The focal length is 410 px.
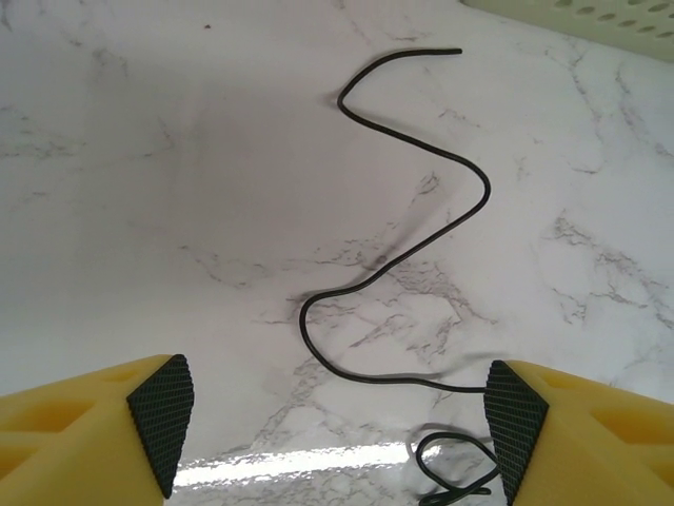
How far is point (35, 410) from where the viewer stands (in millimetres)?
69

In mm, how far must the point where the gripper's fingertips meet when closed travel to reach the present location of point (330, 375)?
88

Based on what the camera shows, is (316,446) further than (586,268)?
No

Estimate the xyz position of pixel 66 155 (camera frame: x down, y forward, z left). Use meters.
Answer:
(-0.035, 0.149, 0.098)

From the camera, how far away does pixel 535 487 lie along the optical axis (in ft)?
0.242

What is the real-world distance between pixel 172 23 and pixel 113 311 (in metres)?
0.115

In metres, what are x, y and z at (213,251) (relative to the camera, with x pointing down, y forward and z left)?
(0.000, 0.165, 0.049)

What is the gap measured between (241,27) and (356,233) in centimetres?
9.9

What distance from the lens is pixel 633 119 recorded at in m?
0.246

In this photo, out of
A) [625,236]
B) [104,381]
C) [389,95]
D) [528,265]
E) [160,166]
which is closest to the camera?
[104,381]

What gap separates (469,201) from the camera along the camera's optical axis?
206 millimetres

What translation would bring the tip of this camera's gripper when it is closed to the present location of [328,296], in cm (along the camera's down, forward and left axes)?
(-1.1, 8.3, 0.4)

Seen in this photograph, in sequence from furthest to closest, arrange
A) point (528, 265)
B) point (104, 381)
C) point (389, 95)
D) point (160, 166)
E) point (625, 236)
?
point (625, 236) > point (528, 265) > point (389, 95) > point (160, 166) > point (104, 381)

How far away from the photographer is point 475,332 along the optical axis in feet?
0.673

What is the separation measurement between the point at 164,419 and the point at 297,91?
0.464ft

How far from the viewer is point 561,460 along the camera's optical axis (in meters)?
0.066

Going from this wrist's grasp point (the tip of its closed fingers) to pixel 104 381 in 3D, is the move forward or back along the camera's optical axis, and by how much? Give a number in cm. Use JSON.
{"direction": "back", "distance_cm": 1.7}

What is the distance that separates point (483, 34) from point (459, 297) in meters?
0.137

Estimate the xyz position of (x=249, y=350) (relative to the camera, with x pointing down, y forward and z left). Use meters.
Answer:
(0.040, 0.169, 0.035)

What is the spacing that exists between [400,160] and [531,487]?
14.7cm

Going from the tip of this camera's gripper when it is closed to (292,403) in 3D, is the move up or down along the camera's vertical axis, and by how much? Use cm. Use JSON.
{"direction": "down", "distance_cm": 3.4}

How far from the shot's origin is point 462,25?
0.207 m

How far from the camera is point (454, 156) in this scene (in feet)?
0.628

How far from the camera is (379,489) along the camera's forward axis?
186mm

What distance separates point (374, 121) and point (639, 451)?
0.160 meters

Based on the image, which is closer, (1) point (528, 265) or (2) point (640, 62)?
(1) point (528, 265)

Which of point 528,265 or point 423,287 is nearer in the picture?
point 423,287
